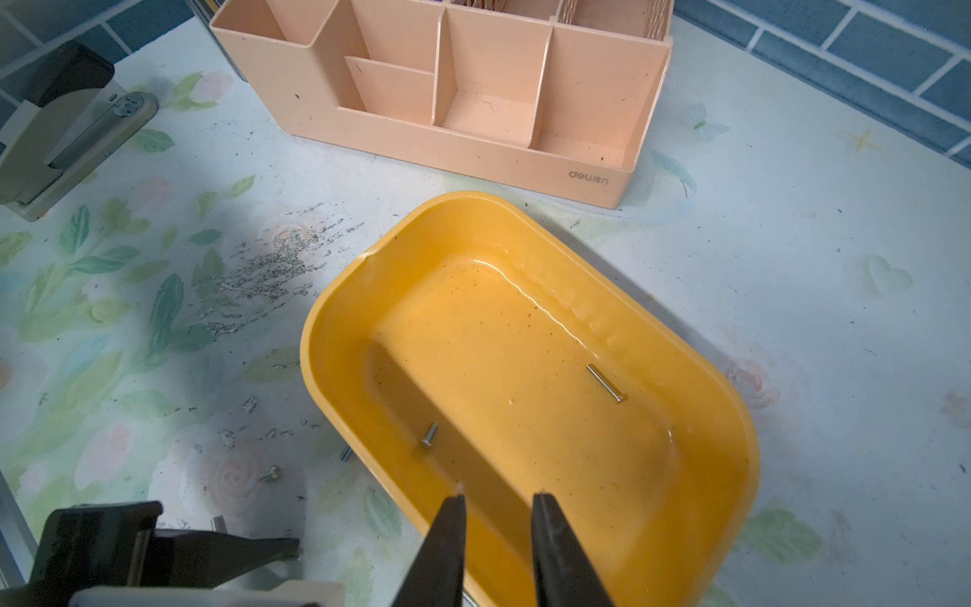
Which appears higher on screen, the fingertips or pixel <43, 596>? The fingertips.
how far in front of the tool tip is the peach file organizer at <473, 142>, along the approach Approx. 24.5 centimeters.
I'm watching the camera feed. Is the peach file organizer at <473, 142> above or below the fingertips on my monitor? Above.
